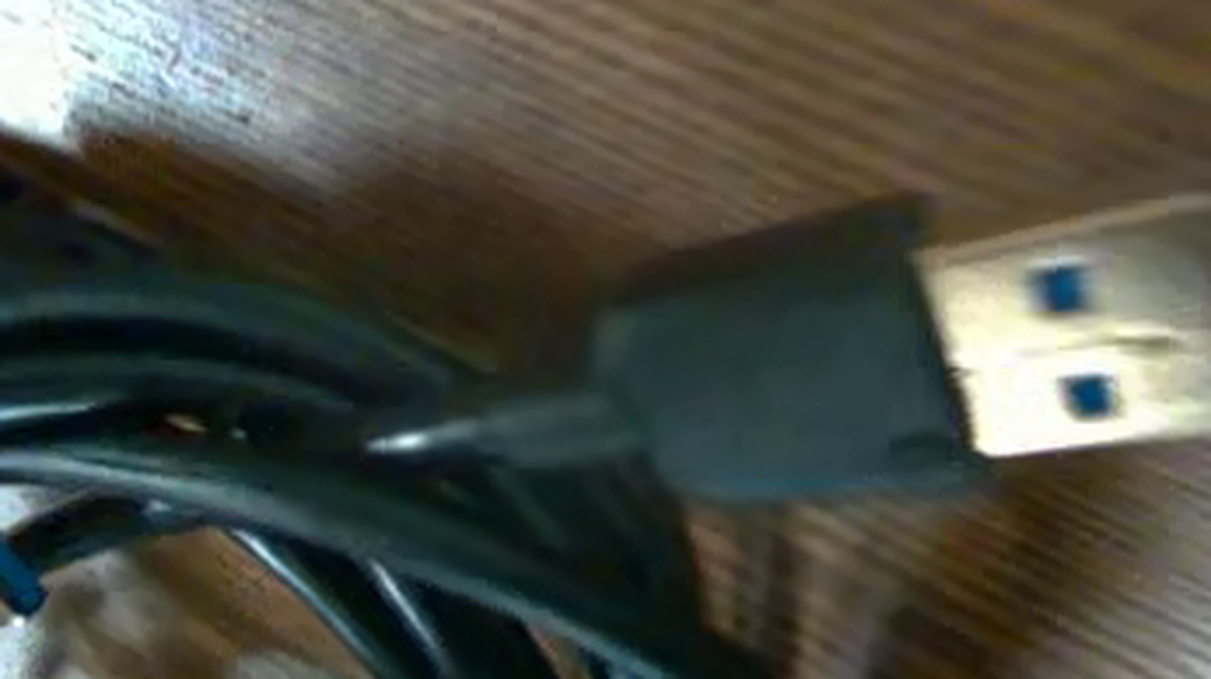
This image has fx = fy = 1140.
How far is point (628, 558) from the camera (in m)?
0.080
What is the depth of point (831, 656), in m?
0.098
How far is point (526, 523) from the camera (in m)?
0.077
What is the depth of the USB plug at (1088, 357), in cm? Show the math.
True size ≈ 1.1 cm
Opposite edges: (1066, 222), (1104, 446)
Size in the image = √((1104 - 1066)² + (446 - 222)²) = 227 px
Depth = focal length × true size / size in the image = 1140 × 1.1 / 227 = 5.5 cm
